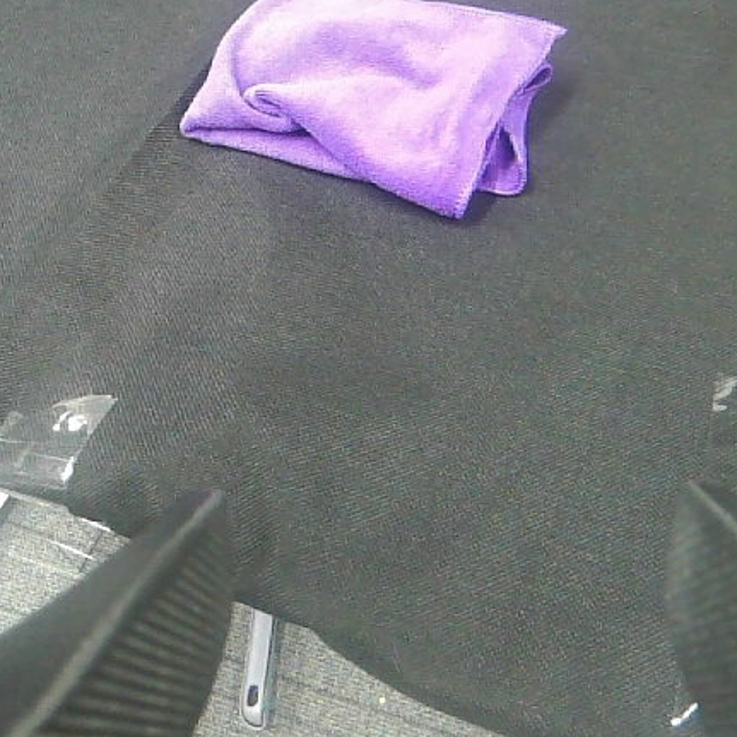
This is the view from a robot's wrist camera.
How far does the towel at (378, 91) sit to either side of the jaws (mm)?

Left: 28 mm

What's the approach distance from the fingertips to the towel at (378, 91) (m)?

0.383 m

